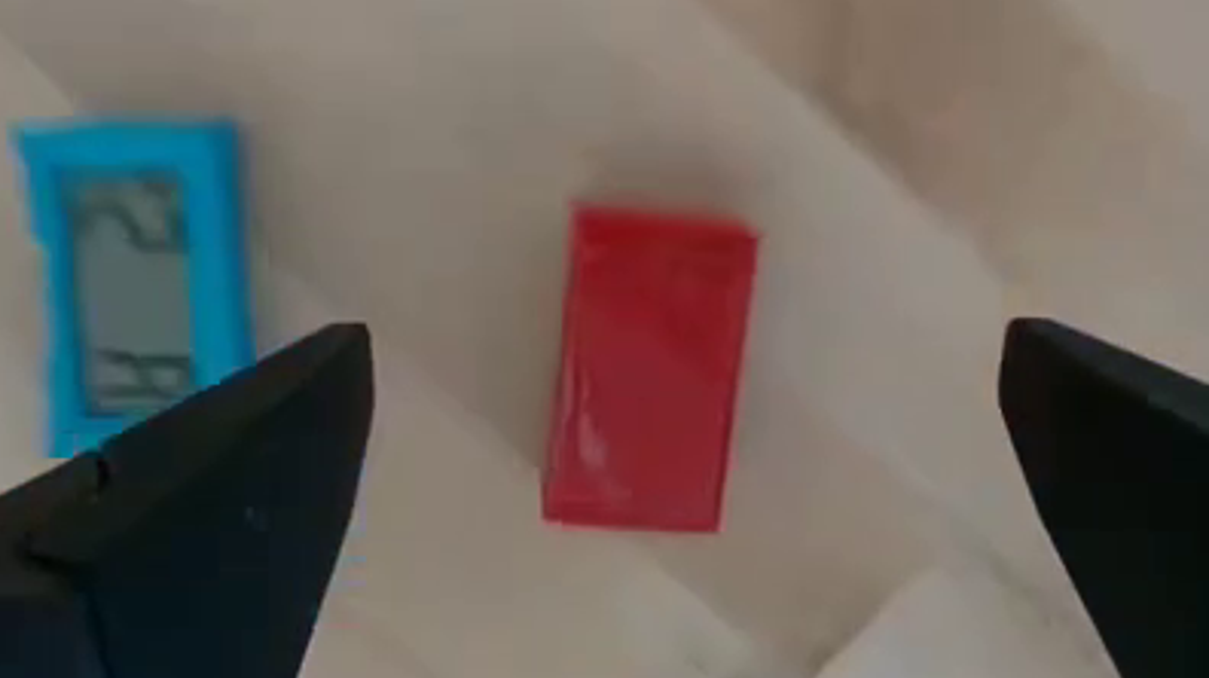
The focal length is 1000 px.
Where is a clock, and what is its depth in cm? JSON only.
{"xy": [132, 181], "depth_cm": 18.0}
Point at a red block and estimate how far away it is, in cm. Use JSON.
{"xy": [660, 267], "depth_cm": 18.5}
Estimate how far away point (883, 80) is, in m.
0.198
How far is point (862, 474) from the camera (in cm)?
20.9
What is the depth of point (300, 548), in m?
0.088
